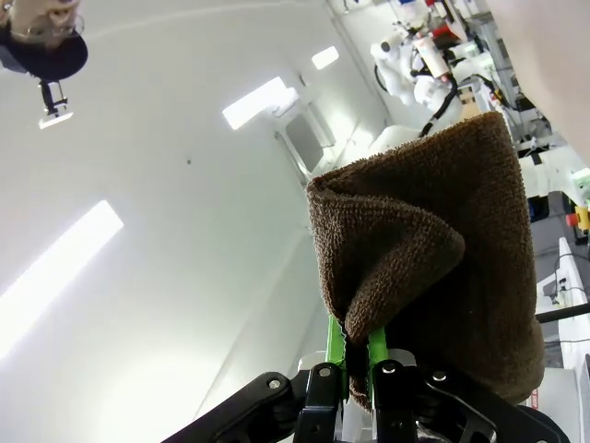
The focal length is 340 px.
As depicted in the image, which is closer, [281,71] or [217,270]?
[217,270]

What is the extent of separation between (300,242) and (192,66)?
156.0 cm

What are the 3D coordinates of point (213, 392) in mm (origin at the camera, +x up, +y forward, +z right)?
(-892, 1693, -425)

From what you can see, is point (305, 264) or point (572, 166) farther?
point (305, 264)

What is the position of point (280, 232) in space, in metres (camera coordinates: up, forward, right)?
(-0.001, 2.479, -0.067)

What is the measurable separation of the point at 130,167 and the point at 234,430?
1792 millimetres

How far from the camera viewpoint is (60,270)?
1.223 meters

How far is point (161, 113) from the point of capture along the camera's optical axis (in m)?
1.853

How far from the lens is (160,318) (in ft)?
5.167

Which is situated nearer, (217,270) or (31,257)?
(31,257)

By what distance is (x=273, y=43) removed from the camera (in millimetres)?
3087

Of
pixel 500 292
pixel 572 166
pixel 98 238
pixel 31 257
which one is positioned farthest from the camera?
pixel 98 238

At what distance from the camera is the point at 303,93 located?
3.289m

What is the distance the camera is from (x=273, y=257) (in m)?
2.356

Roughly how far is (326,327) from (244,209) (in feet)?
3.854

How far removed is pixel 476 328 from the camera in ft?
0.403

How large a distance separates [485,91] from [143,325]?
2890mm

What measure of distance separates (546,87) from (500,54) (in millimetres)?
1549

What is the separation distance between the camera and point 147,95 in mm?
1790

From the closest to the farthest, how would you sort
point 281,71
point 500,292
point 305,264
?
point 500,292 → point 305,264 → point 281,71

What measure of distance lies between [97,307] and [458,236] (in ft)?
5.162

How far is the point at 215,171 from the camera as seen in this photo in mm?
2111

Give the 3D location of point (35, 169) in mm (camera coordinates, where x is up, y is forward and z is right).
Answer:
(283, 1195, -1150)
